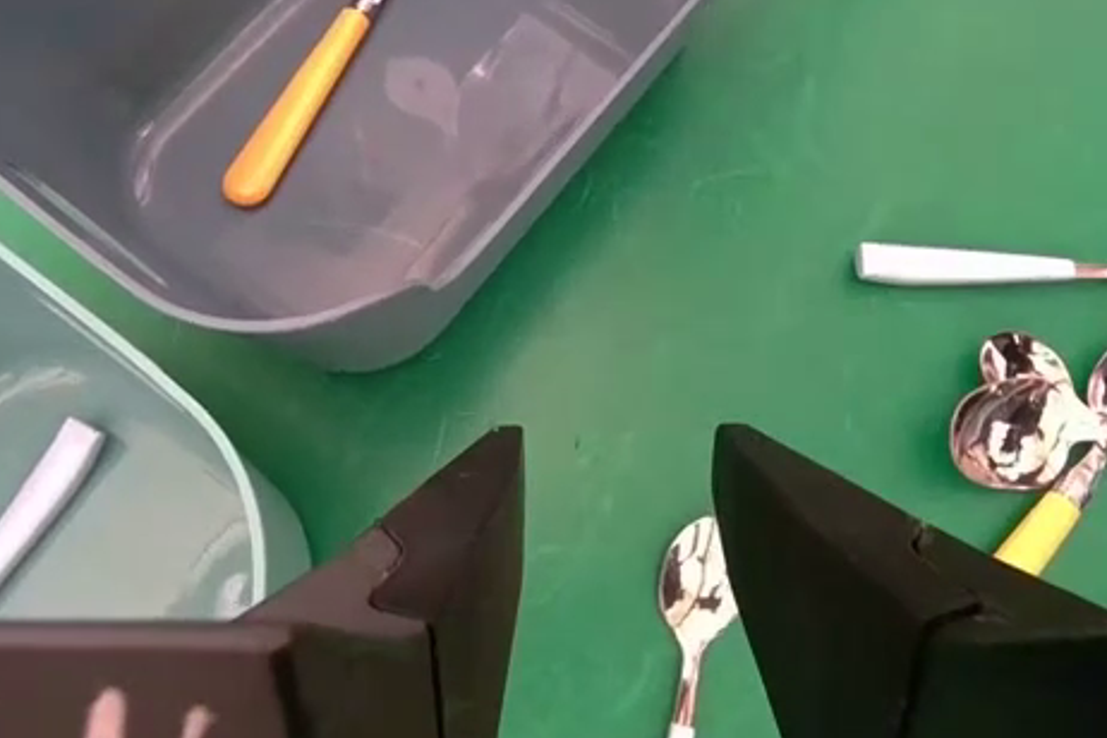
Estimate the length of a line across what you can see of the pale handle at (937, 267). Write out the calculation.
Actual size ≈ 8.8 cm
Endpoints: (856, 261), (1068, 277)
Apparent size = √((1068 − 856)² + (277 − 261)²) = 213 px
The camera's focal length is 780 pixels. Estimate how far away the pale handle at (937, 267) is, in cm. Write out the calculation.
Depth = focal length × actual size / apparent size = 780 × 8.8 / 213 = 32.2 cm
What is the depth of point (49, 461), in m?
0.268
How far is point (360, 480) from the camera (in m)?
0.282
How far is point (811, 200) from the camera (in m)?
0.320
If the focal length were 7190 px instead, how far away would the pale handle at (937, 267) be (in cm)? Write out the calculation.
Depth = focal length × actual size / apparent size = 7190 × 8.8 / 213 = 297.1 cm
